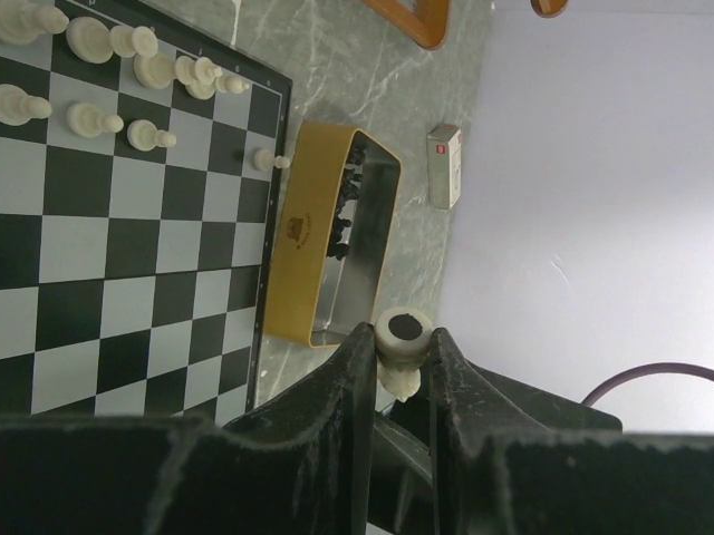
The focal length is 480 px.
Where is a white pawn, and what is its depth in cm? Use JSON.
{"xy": [13, 108], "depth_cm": 19.2}
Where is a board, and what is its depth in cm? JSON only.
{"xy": [112, 236], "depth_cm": 24.9}
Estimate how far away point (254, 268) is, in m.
0.363
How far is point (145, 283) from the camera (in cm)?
27.3
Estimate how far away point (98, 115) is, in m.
0.221
